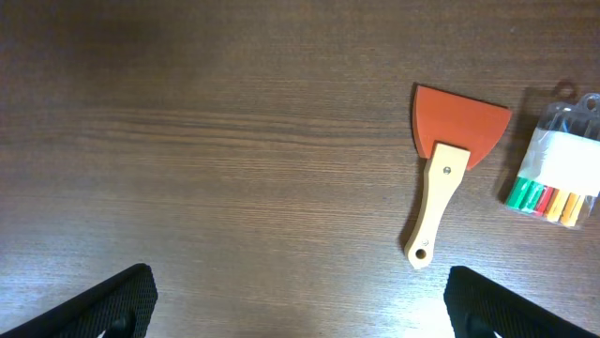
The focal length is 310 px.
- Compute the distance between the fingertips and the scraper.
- 0.257 meters
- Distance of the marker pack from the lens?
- 0.281 meters
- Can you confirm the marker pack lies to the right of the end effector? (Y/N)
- Y
